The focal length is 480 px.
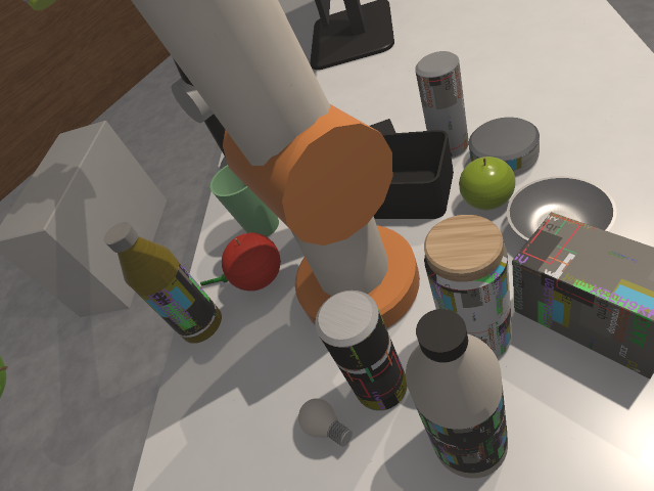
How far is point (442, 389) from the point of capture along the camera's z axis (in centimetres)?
30.5

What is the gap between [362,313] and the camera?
0.383 meters

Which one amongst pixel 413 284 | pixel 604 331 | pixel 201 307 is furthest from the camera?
pixel 201 307

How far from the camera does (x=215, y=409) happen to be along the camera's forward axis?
1.718ft

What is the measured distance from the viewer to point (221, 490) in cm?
46.4

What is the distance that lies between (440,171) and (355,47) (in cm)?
48.3

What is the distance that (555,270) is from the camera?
410 mm

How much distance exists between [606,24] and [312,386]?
71.8 centimetres

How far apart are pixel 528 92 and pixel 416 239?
30.9 cm

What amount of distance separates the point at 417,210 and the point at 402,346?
0.181 metres

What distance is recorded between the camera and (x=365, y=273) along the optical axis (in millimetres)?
497

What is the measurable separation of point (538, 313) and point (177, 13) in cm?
39.6

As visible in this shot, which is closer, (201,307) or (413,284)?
(413,284)

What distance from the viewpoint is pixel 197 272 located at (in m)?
0.675

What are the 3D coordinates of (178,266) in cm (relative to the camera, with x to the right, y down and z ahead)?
(-16.4, 2.3, 53.3)

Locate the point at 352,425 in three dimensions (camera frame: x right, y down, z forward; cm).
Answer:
(2.4, 17.3, 46.6)

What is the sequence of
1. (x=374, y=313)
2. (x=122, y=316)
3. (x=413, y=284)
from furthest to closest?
1. (x=122, y=316)
2. (x=413, y=284)
3. (x=374, y=313)

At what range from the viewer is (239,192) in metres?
0.604

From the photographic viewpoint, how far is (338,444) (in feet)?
1.502

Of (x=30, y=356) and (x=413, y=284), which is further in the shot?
(x=30, y=356)

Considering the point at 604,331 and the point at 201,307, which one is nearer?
the point at 604,331

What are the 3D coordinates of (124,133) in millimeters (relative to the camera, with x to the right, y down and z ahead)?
(-1061, -585, 2522)

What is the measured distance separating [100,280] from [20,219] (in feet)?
0.934
